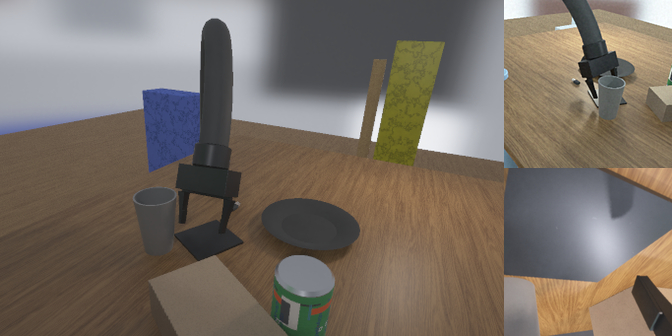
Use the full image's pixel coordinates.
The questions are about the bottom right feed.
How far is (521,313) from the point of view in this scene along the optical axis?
12.2cm

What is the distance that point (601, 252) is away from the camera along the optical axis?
4.65 inches

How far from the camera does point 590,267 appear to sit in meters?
0.14

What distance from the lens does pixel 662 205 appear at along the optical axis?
89mm

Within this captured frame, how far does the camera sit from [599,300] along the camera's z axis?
246 millimetres

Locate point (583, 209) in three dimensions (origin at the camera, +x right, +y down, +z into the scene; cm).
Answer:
(-0.3, -2.1, 8.0)

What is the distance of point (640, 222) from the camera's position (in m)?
0.10

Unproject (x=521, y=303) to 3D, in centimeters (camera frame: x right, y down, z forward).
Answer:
(-5.6, 4.3, 12.7)

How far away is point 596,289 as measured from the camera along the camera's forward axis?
0.665 ft

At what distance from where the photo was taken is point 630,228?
0.10 m

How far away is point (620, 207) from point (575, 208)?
2.4 centimetres
